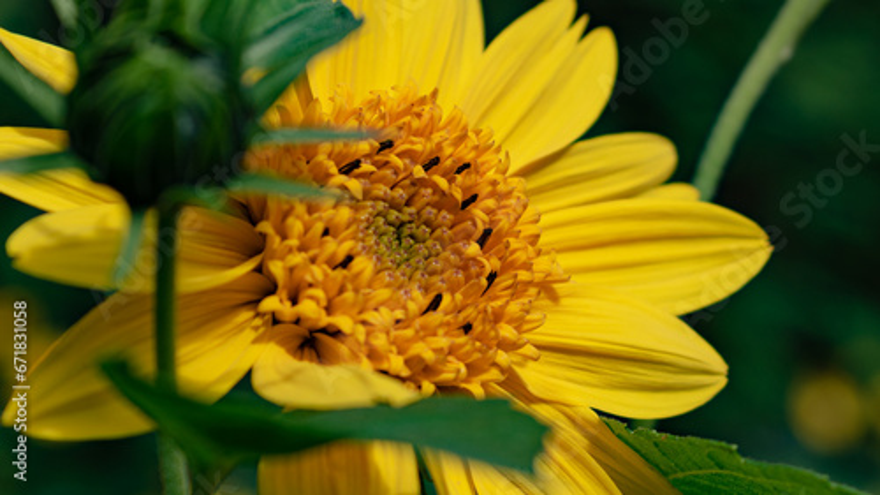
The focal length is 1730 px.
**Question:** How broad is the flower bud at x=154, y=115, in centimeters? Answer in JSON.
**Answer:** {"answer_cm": 1.4}

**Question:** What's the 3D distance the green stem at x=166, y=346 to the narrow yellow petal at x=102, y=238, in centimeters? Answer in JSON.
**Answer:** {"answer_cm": 2.4}

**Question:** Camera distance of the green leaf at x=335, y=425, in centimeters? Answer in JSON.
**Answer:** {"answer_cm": 13.4}

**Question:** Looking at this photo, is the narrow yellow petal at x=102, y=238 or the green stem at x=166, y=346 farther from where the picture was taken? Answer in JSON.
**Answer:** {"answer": "narrow yellow petal"}

